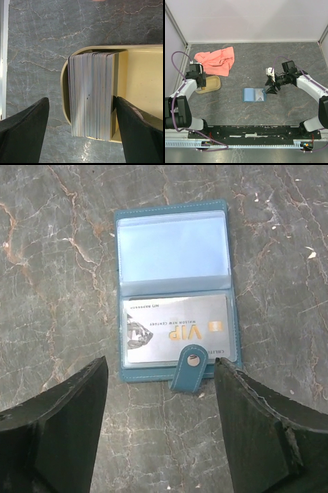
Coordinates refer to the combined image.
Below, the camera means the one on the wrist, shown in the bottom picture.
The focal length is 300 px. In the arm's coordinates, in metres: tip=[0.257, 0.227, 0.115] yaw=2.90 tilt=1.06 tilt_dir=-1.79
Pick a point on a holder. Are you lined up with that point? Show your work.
Holder: pixel (176, 288)
Spot straight below the gripper: (167, 370)
Offset right in the image: about 0.008 m
Offset up in the image: about 0.070 m
Image right, in the arm's axes = (cos(yaw), sin(yaw)) = (cos(2.90), sin(2.90)) = (-0.971, 0.239)
Image up, in the arm's axes = (-sin(yaw), cos(yaw)) = (-0.239, -0.971)
Move = offset right * image right + offset up * image up = 0.008 * (-0.971, 0.239) + 0.070 * (-0.239, -0.971) = (-0.024, -0.066) m
Goal = tip + move = (0.257, 0.227) + (-0.024, -0.066) = (0.233, 0.161) m
Length of the move = sqrt((-0.024)^2 + (-0.066)^2) = 0.070 m
Lined up (within 0.02 m)? 0.070 >= 0.02, so no
